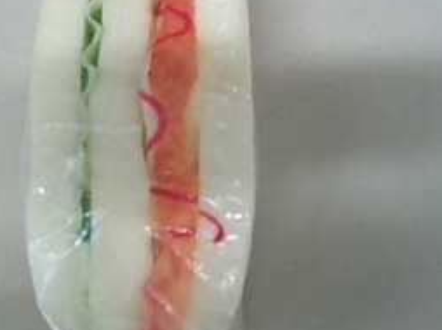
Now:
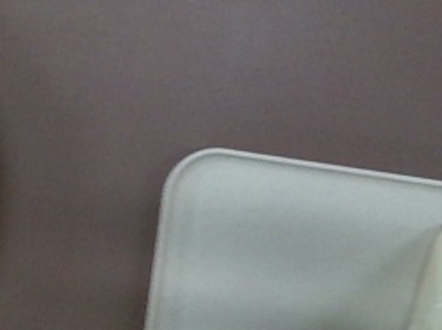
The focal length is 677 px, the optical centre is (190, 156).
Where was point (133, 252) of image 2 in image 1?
out of view
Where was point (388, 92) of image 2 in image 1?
out of view
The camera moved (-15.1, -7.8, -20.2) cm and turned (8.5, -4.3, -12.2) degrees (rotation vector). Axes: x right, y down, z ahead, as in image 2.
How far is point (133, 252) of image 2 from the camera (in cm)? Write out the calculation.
Match in image 1: out of view, so can't triangulate
Depth by eye ≈ 43.6 cm
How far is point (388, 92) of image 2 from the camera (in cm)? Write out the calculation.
Match in image 1: out of view, so can't triangulate
Depth by eye ≈ 40.6 cm
